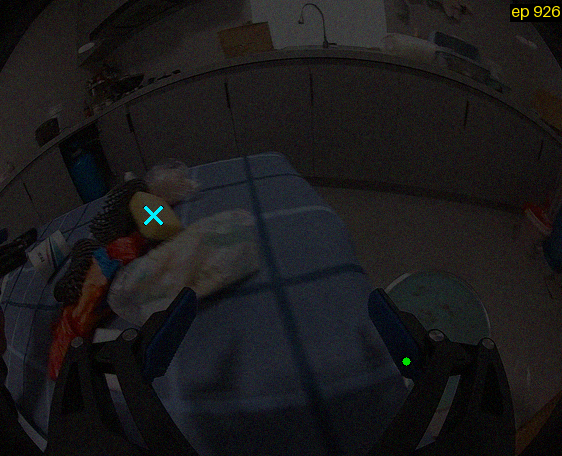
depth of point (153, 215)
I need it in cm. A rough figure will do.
23cm.
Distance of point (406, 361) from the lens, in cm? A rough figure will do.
6cm.
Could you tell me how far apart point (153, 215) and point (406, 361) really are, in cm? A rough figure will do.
27cm.
